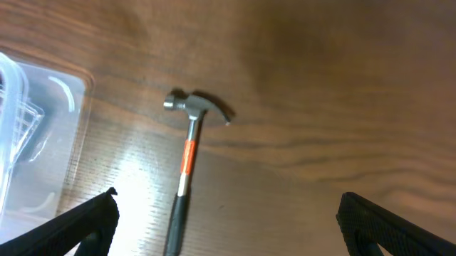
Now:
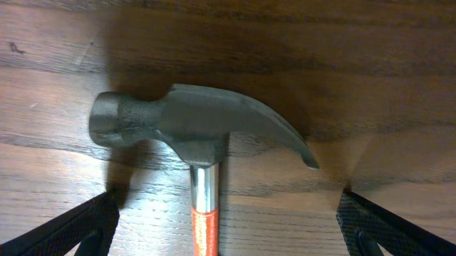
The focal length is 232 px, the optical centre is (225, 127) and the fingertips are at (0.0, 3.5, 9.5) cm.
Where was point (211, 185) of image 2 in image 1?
[195, 129]
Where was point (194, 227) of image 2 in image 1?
[185, 148]
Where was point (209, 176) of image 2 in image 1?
[195, 124]
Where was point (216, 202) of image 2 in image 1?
[196, 138]
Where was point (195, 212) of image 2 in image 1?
[187, 141]
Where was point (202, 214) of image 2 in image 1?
[189, 141]
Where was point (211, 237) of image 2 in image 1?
[191, 155]
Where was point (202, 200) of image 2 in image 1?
[191, 134]
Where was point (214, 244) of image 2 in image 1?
[191, 159]
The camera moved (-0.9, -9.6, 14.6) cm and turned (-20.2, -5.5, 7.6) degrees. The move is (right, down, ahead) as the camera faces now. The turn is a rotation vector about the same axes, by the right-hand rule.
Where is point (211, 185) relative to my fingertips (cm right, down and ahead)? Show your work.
In image 1: (195, 129)
Lens distortion: small
Corrected for the turn = (195, 129) rotated by (20.2, 5.5, -7.6) degrees = (211, 47)
Disparity in y = 47 - 185 = -138 px
Pixels from centre = 47 - 127 = -80 px
Depth = (focal length * move down - pixels from centre * move ahead) / disparity = (232 * (-9.6) - (-80) * 14.6) / (-138) = (-2227.2 - (-1168)) / (-138) = -1059.2 / (-138) = 7.7 cm
Right of the camera = (x - centre x) * depth / focal length = (211 - 225) * 7.7 / 232 = -0.5 cm
Down from the camera = (y - centre y) * depth / focal length = (185 - 127) * 7.7 / 232 = 1.9 cm
Offset = (right, down, depth) - fingertips = (-0.5, 1.9, 7.7) - (0.0, 3.5, 9.5) = (-0.5, -1.6, -1.8) cm
Between the fingers? no
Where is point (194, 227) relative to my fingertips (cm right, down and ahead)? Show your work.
In image 1: (185, 148)
Lens distortion: small
Corrected for the turn = (185, 148) rotated by (20.2, 5.5, -7.6) degrees = (205, 69)
Disparity in y = 69 - 227 = -158 px
Pixels from centre = 69 - 127 = -58 px
Depth = (focal length * move down - pixels from centre * move ahead) / disparity = (232 * (-9.6) - (-58) * 14.6) / (-158) = (-2227.2 - (-846.8)) / (-158) = -1380.4 / (-158) = 8.7 cm
Right of the camera = (x - centre x) * depth / focal length = (194 - 225) * 8.7 / 232 = -1.2 cm
Down from the camera = (y - centre y) * depth / focal length = (227 - 127) * 8.7 / 232 = 3.7 cm
Offset = (right, down, depth) - fingertips = (-1.2, 3.7, 8.7) - (0.0, 3.5, 9.5) = (-1.2, 0.2, -0.8) cm
Between the fingers? yes
